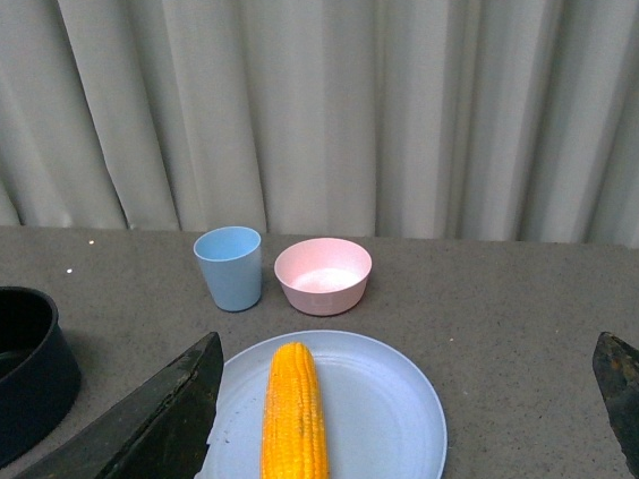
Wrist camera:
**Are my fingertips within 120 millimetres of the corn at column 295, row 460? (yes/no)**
No

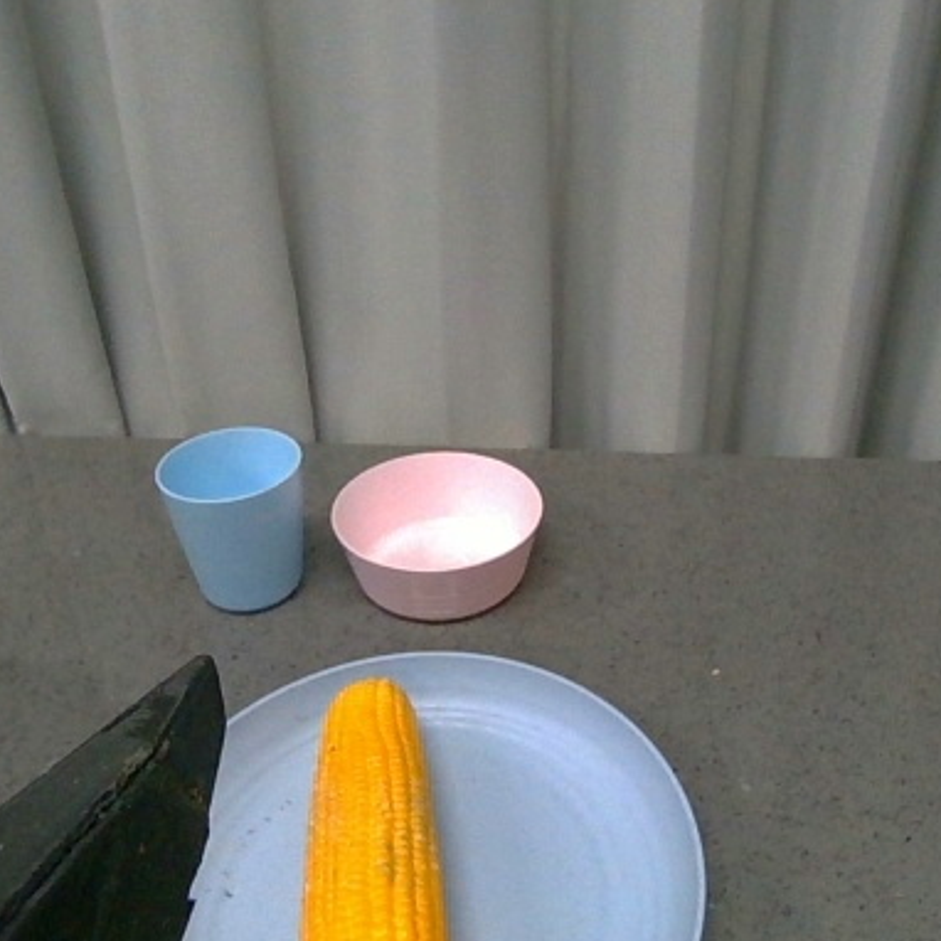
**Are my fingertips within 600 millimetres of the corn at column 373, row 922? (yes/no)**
Yes

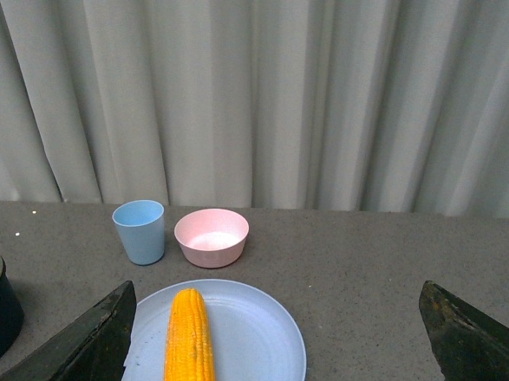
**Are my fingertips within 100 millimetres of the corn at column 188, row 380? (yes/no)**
No

